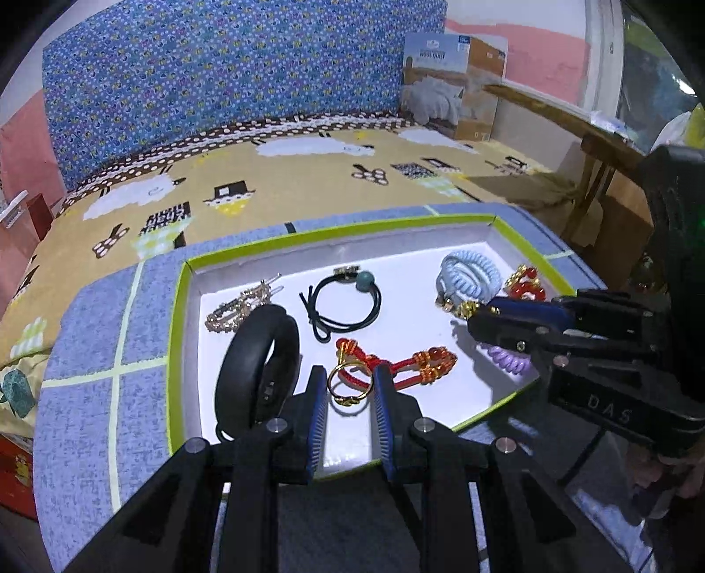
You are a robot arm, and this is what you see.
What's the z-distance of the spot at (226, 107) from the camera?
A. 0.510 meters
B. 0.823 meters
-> B. 0.823 meters
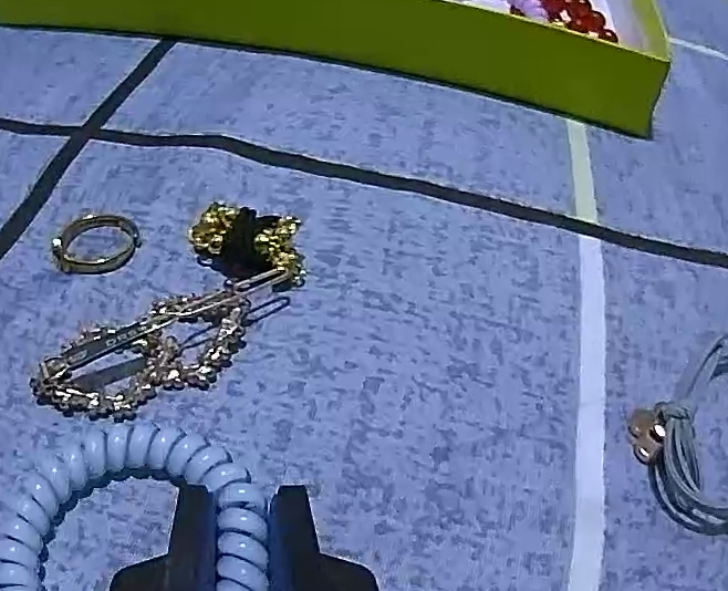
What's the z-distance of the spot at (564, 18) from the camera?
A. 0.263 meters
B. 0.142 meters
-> A. 0.263 meters
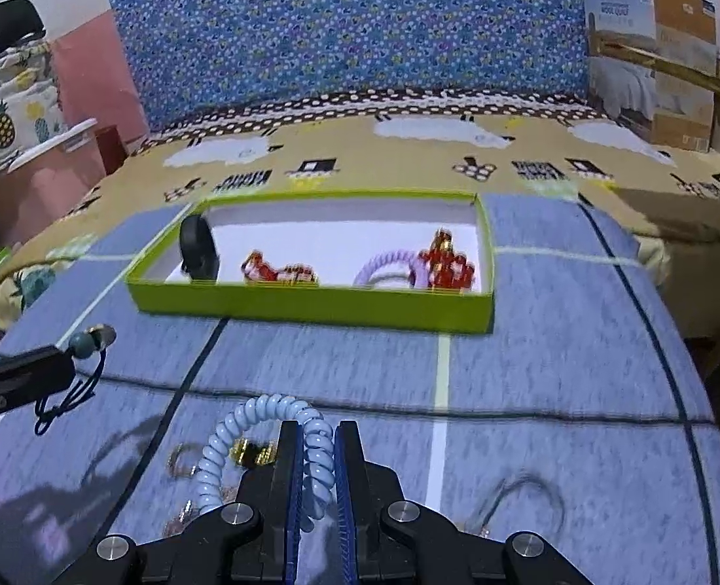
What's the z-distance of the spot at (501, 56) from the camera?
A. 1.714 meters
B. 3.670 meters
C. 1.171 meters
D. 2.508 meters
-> C. 1.171 meters
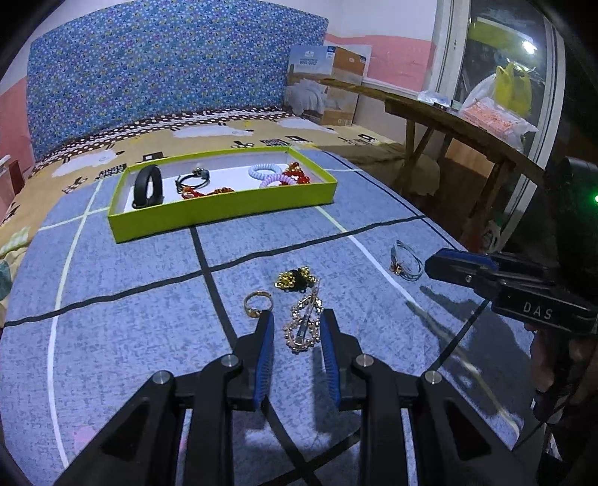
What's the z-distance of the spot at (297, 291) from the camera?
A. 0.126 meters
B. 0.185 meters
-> B. 0.185 meters
